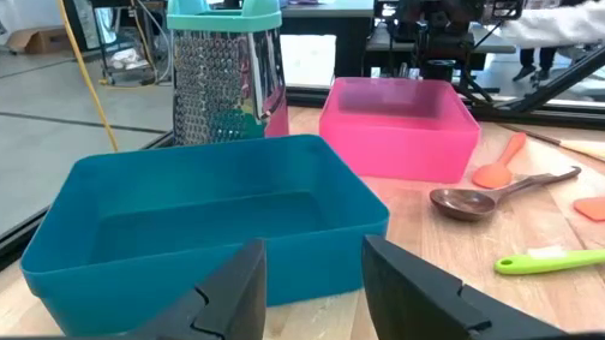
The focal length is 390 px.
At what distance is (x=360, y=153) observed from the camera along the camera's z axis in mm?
489

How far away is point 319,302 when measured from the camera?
296 millimetres

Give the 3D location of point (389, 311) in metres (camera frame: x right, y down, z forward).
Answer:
(0.019, 0.031, 0.087)

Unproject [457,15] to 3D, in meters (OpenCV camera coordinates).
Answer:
(0.185, -0.185, 0.483)

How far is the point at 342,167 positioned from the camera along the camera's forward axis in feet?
1.198

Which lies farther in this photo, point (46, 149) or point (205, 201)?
point (46, 149)

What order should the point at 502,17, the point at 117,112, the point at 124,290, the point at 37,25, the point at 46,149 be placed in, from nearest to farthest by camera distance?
the point at 124,290, the point at 502,17, the point at 46,149, the point at 117,112, the point at 37,25

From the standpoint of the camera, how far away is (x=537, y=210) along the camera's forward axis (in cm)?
42.6

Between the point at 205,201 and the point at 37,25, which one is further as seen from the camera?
the point at 37,25

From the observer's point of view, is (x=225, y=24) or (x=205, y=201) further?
(x=205, y=201)

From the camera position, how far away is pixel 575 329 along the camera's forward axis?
0.917ft

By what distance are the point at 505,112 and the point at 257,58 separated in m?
0.470

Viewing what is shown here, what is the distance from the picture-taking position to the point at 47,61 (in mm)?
5107

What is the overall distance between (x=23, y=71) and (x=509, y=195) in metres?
6.055

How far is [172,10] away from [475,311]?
43.4cm

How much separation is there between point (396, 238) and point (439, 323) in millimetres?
319

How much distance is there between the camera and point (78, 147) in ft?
9.041

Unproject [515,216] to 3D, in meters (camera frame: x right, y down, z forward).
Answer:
(0.218, 0.048, 0.413)

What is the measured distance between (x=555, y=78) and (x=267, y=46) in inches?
19.42

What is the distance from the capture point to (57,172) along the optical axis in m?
2.394

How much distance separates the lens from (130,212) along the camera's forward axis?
0.402 meters

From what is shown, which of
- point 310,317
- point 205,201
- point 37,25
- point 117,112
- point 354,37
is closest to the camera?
point 310,317

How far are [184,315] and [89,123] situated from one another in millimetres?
3656
